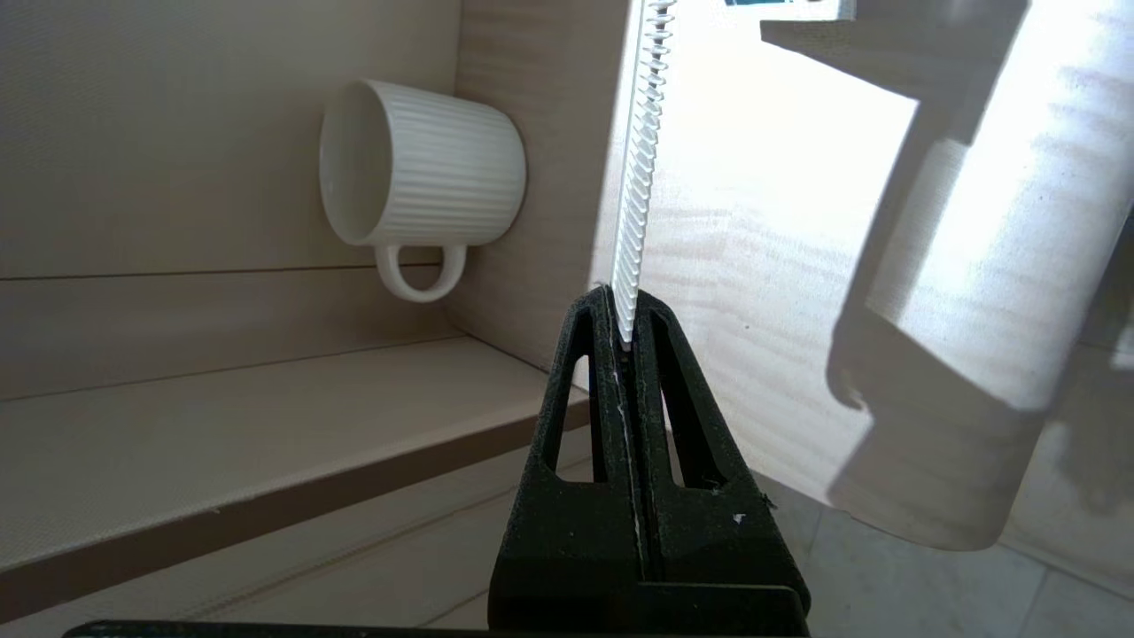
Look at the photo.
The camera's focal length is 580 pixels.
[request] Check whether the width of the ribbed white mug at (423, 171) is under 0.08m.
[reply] no
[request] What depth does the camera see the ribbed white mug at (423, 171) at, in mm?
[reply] 307mm
